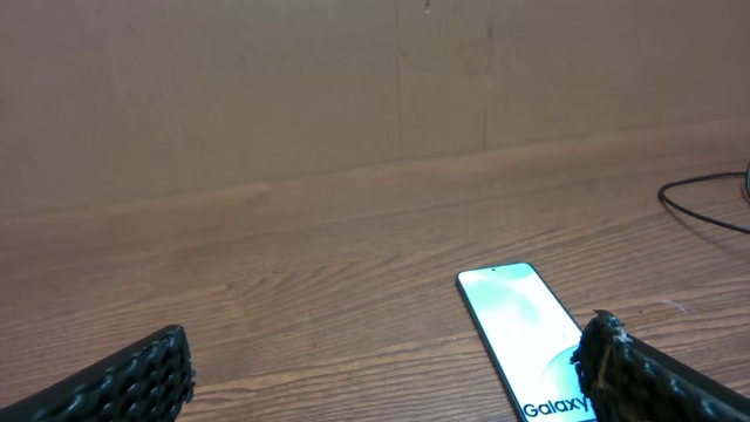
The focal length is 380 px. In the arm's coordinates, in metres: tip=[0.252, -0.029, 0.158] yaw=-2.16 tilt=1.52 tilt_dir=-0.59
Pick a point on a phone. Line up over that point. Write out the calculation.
Phone: at (527, 327)
Going straight down, the gripper lands: below the image
Gap right in the image ~ 0.112 m
Gap up in the image ~ 0.151 m
Image right, in the arm's axes = (cos(yaw), sin(yaw)) = (cos(-2.16), sin(-2.16)) = (-0.556, -0.831)
Image up, in the arm's axes = (-sin(yaw), cos(yaw)) = (0.831, -0.556)
Move = gap right * image right + gap up * image up = 0.112 * (-0.556, -0.831) + 0.151 * (0.831, -0.556) = (0.063, -0.177) m
Goal = tip + move = (0.252, -0.029) + (0.063, -0.177) = (0.315, -0.206) m
Length of the move = sqrt(0.063**2 + (-0.177)**2) = 0.188 m
Lined up before the move (within 0.02 m)? 0.188 >= 0.02, so no
